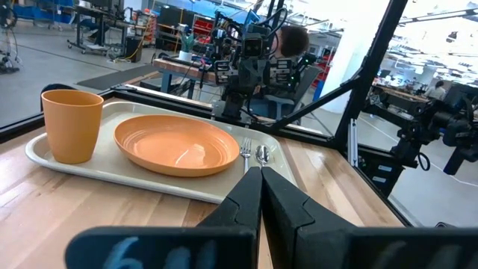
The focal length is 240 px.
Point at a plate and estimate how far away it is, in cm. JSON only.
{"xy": [175, 145], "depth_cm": 52.1}
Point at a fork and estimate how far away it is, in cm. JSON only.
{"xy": [246, 142], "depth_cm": 64.3}
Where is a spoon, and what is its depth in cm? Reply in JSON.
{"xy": [261, 150], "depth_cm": 60.9}
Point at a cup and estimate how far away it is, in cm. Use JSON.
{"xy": [77, 133], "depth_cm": 34.9}
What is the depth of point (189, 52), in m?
2.014
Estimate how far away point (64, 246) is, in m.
0.254
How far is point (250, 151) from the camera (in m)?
0.598
